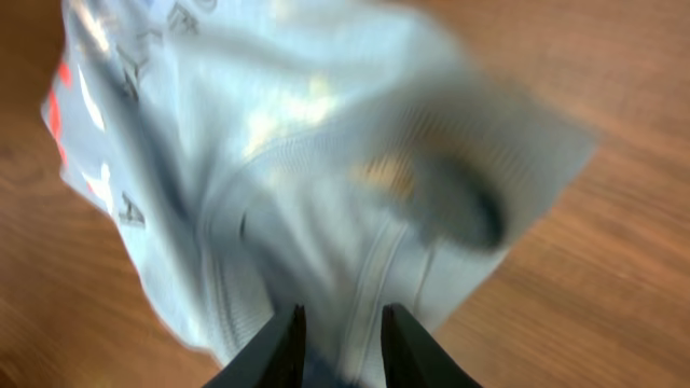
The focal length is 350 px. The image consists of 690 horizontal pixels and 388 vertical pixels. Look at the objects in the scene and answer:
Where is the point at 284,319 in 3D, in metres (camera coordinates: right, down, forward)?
(-0.013, 0.029, 0.080)

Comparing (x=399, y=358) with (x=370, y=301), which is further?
(x=370, y=301)

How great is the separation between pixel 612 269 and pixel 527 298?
3.6cm

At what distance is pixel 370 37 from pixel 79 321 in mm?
280

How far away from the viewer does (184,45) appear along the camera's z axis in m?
0.197

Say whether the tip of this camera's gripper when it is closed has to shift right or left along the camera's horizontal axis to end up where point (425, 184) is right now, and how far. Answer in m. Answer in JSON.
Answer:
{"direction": "right", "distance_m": 0.040}

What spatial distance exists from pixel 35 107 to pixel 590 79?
0.328 metres

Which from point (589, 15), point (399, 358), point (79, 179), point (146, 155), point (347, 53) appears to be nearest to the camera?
point (399, 358)

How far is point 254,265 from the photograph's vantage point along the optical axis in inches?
7.82

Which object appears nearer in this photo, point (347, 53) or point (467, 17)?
point (467, 17)

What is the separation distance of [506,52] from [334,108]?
8.1cm

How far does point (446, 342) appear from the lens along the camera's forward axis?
171 millimetres

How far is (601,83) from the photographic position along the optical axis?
13.9cm

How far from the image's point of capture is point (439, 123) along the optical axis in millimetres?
163

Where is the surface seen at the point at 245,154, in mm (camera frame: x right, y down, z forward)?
(-54, -21, 195)

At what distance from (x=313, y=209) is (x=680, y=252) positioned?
0.157 meters

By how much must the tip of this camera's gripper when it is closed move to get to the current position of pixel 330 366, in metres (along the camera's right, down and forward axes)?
(-0.006, 0.061, 0.096)

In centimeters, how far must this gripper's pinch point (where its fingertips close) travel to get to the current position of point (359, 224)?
8.4

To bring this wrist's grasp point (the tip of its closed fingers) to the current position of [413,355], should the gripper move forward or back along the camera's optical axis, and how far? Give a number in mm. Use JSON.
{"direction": "back", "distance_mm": 32}

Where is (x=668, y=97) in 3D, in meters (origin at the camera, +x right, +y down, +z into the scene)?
(0.125, -0.036, 0.133)

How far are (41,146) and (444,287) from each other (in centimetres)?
28.1

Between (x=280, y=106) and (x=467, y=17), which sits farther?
(x=280, y=106)

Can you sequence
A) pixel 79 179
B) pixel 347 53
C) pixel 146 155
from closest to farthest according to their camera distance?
pixel 347 53 < pixel 146 155 < pixel 79 179

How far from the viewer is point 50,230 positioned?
250 millimetres

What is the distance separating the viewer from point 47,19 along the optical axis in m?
0.225

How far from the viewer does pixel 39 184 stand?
24.8 cm

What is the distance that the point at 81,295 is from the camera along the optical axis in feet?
0.816
